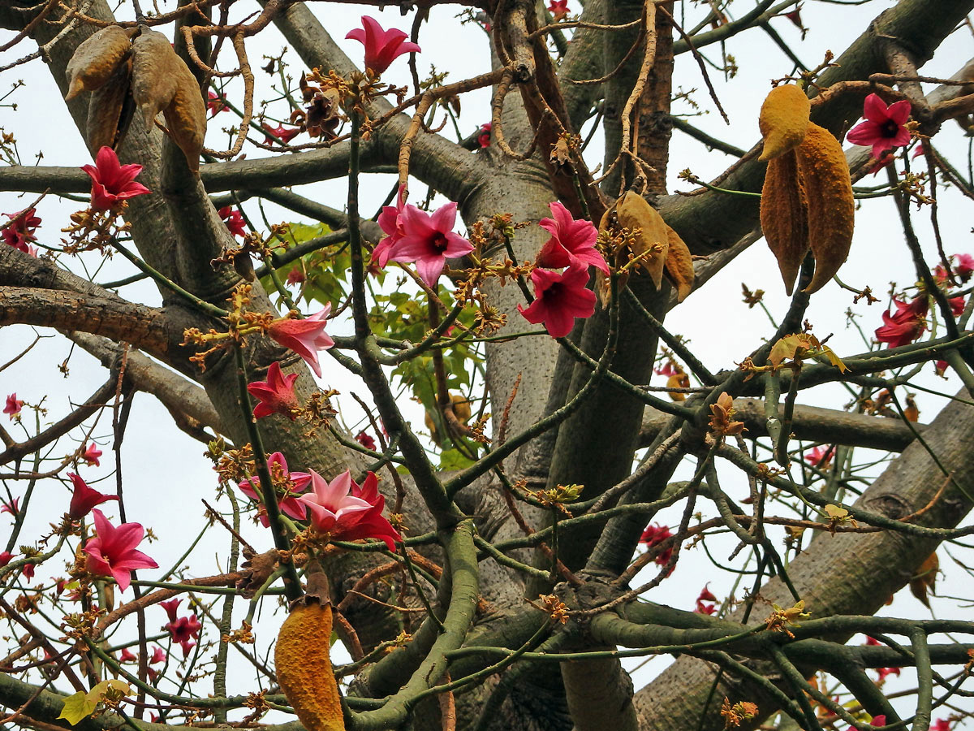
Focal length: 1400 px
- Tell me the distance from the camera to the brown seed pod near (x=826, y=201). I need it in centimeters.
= 100
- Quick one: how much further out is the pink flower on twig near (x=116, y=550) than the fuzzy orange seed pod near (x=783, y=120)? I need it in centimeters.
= 25
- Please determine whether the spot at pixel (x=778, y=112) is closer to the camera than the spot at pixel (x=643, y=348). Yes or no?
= Yes.
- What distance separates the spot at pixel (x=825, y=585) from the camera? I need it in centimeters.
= 160
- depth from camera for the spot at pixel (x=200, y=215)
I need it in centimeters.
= 152
